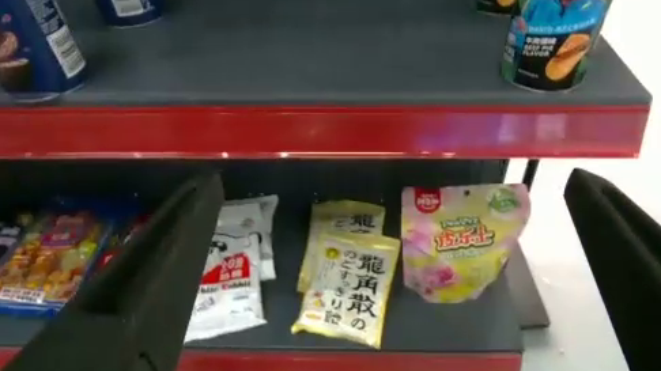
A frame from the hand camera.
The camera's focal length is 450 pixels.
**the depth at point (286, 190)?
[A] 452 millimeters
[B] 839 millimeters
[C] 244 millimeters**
B

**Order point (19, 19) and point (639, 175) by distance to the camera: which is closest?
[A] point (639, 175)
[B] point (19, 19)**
B

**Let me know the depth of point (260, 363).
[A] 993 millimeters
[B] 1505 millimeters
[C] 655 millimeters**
C

